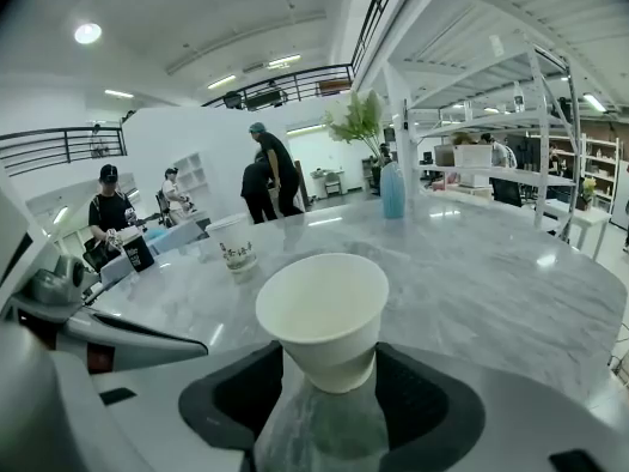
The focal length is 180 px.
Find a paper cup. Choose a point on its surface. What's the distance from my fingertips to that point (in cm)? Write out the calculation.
Where the fingertips would meet: pixel (314, 343), depth ~ 10.7 cm
Paper cup: pixel (232, 231), depth ~ 26.7 cm
Ahead = object depth - fingertip depth = 26.7 - 10.7 = 16.0 cm
Right of the fingertips ~ -14.1 cm
Down from the fingertips ~ -9.4 cm
Total distance = sqrt(ahead**2 + right**2 + down**2) = sqrt(16.0**2 + (-14.1)**2 + (-9.4)**2) = 23.3 cm
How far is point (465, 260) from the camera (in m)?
0.20
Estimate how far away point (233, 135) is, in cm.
289.7
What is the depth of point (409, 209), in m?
0.45
